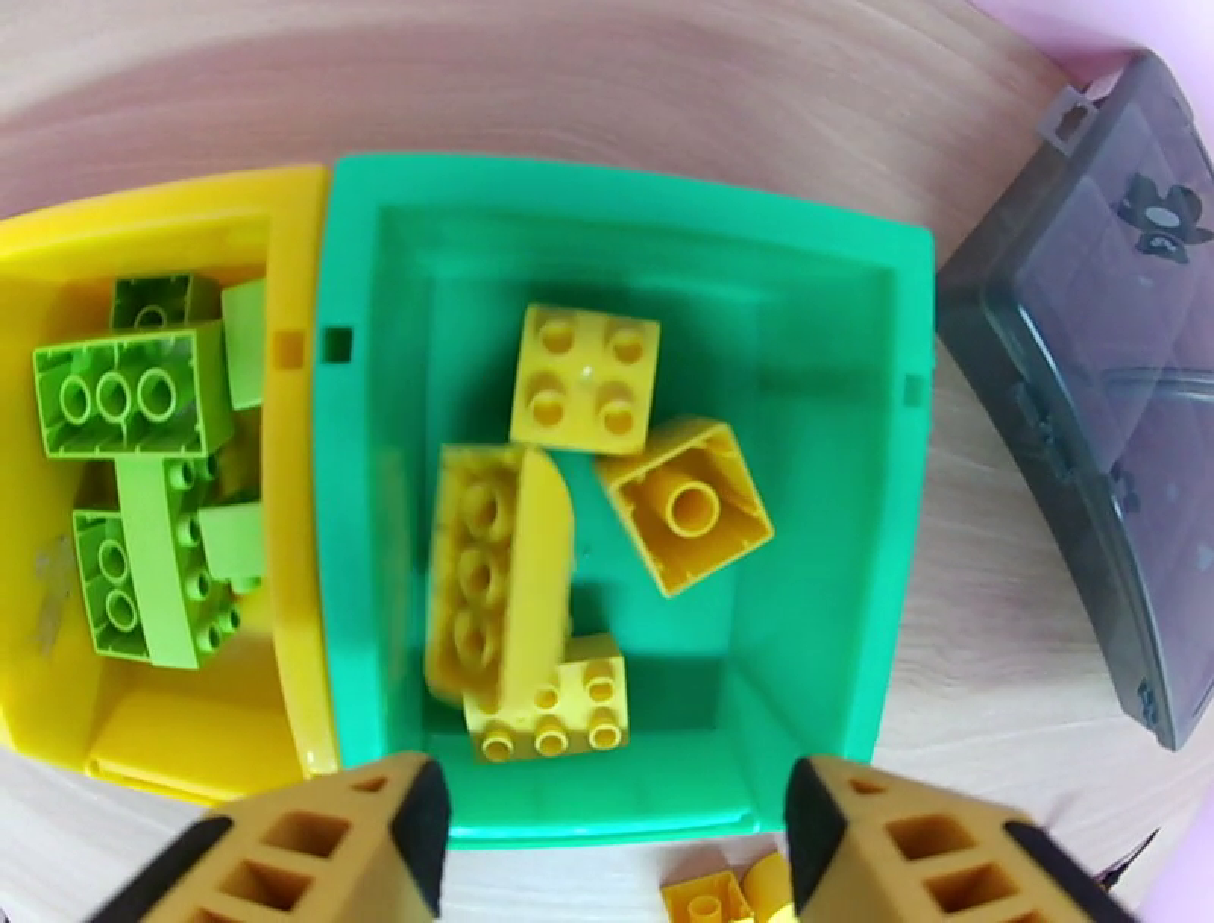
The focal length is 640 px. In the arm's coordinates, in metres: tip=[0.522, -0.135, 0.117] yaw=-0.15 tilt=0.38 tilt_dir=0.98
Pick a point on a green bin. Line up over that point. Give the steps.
Green bin: at (609, 198)
Spot straight below the gripper: (573, 635)
Offset right in the picture ≈ 0.001 m
Offset up in the picture ≈ 0.094 m
Picture right, in the arm's axes = (cos(yaw), sin(yaw)) = (cos(-0.15), sin(-0.15)) = (0.989, -0.149)
Picture up, in the arm's axes = (-sin(yaw), cos(yaw)) = (0.149, 0.989)
Move = offset right · picture right + offset up · picture up = 0.001 · (0.989, -0.149) + 0.094 · (0.149, 0.989) = (0.015, 0.093) m
Goal = tip + move = (0.522, -0.135) + (0.015, 0.093) = (0.537, -0.042) m
Distance to move = √(0.015² + 0.093²) = 0.094 m
Already lined up (within 0.02 m)? 0.094 ≥ 0.02, so no
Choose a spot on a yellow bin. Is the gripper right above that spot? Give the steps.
Yellow bin: at (167, 213)
Spot straight below the gripper: (573, 635)
Offset right in the picture ≈ -0.086 m
Offset up in the picture ≈ 0.097 m
Picture right, in the arm's axes = (cos(yaw), sin(yaw)) = (cos(-0.15), sin(-0.15)) = (0.989, -0.149)
Picture up, in the arm's axes = (-sin(yaw), cos(yaw)) = (0.149, 0.989)
Move = offset right · picture right + offset up · picture up = -0.086 · (0.989, -0.149) + 0.097 · (0.149, 0.989) = (-0.071, 0.109) m
Goal = tip + move = (0.522, -0.135) + (-0.071, 0.109) = (0.451, -0.026) m
Distance to move = √((-0.071)² + 0.109²) = 0.130 m
Lined up (within 0.02 m)? 0.130 ≥ 0.02, so no
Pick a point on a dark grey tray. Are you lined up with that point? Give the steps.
Dark grey tray: at (1093, 348)
Spot straight below the gripper: (573, 635)
Offset right in the picture ≈ 0.156 m
Offset up in the picture ≈ 0.079 m
Picture right, in the arm's axes = (cos(yaw), sin(yaw)) = (cos(-0.15), sin(-0.15)) = (0.989, -0.149)
Picture up, in the arm's axes = (-sin(yaw), cos(yaw)) = (0.149, 0.989)
Move = offset right · picture right + offset up · picture up = 0.156 · (0.989, -0.149) + 0.079 · (0.149, 0.989) = (0.166, 0.055) m
Goal = tip + move = (0.522, -0.135) + (0.166, 0.055) = (0.688, -0.080) m
Distance to move = √(0.166² + 0.055²) = 0.175 m
Lined up (within 0.02 m)? 0.175 ≥ 0.02, so no
